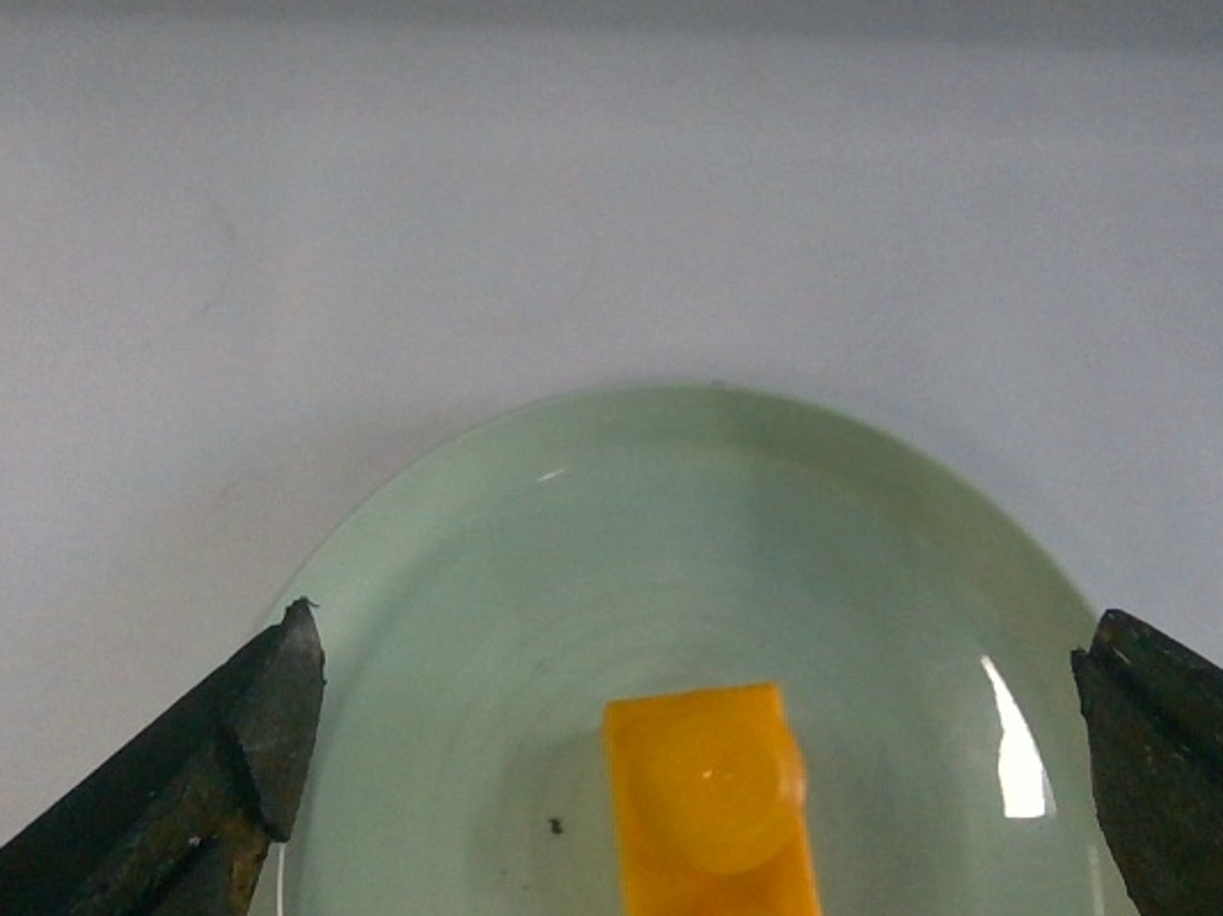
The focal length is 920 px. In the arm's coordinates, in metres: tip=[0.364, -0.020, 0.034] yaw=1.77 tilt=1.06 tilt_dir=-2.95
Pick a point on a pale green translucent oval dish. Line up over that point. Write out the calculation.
Pale green translucent oval dish: pixel (601, 546)
Spot straight below the gripper: (678, 748)
Gap right in the picture ≈ -0.011 m
Gap up in the picture ≈ 0.055 m
Picture right, in the arm's axes = (cos(yaw), sin(yaw)) = (cos(1.77), sin(1.77)) = (-0.198, 0.980)
Picture up, in the arm's axes = (-sin(yaw), cos(yaw)) = (-0.980, -0.198)
Move = gap right · picture right + gap up · picture up = -0.011 · (-0.198, 0.980) + 0.055 · (-0.980, -0.198) = (-0.052, -0.022) m
Target = tip + move = (0.364, -0.020) + (-0.052, -0.022) = (0.312, -0.042) m
Length of the move = √((-0.052)² + (-0.022)²) = 0.056 m
Already lined up (within 0.02 m)? 0.056 ≥ 0.02, so no
